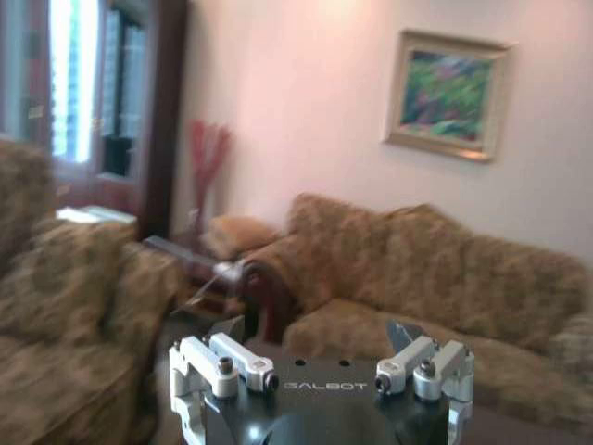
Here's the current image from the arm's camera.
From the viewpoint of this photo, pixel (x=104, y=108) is 240.5 centimetres away.
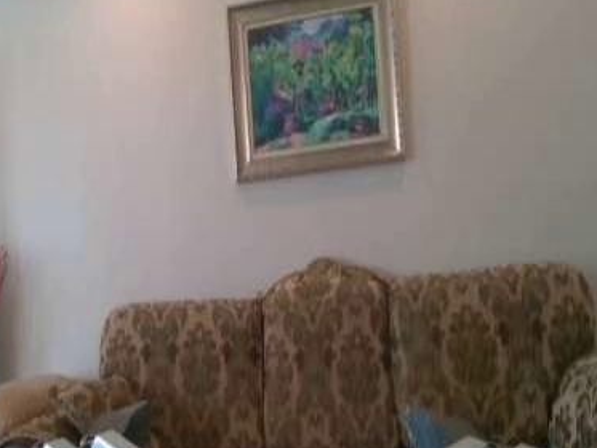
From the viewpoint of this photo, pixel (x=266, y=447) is 209.3 centimetres away.
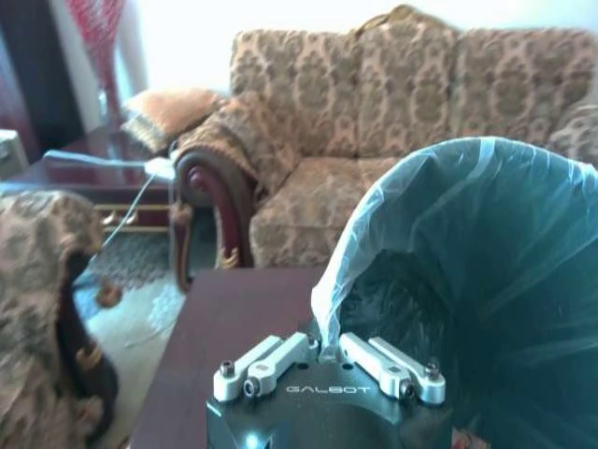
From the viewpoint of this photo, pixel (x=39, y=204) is 86.8 centimetres away.
